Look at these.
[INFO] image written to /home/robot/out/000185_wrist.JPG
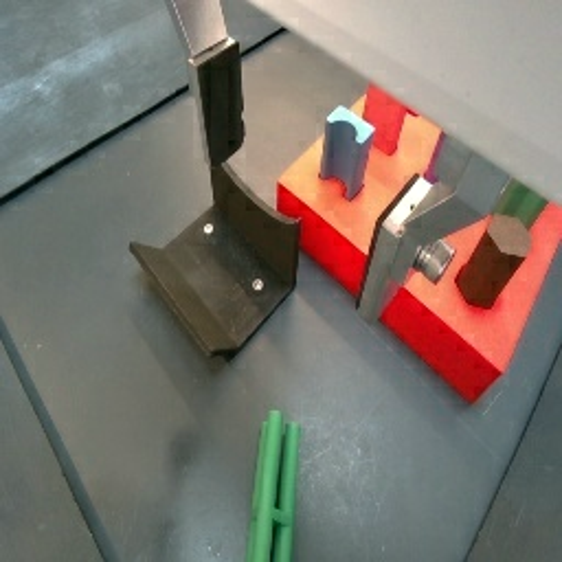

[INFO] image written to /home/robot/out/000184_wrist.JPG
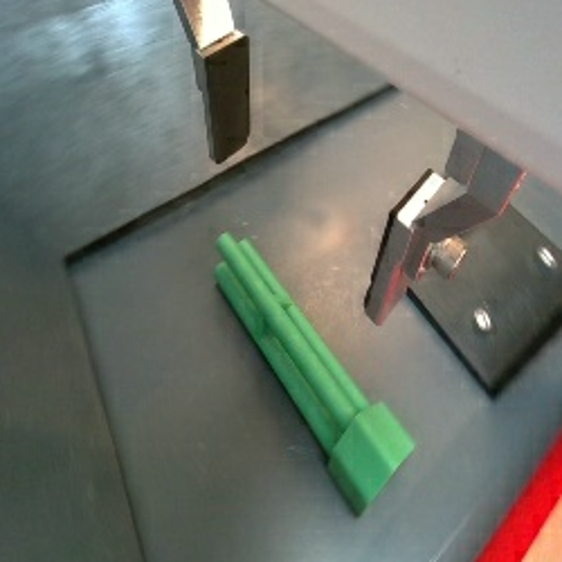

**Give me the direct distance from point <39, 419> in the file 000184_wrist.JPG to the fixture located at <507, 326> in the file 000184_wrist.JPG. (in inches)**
About 11.2 inches apart.

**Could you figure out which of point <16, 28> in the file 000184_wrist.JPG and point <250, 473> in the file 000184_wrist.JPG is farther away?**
My answer is point <16, 28> in the file 000184_wrist.JPG.

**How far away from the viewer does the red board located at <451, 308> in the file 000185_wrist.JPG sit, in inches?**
I'd estimate 10.9 inches.

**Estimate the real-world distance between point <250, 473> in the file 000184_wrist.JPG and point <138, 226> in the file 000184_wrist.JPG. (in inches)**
roughly 6.8 inches

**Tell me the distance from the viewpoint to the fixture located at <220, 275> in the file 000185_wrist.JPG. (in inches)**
That's 13.4 inches.

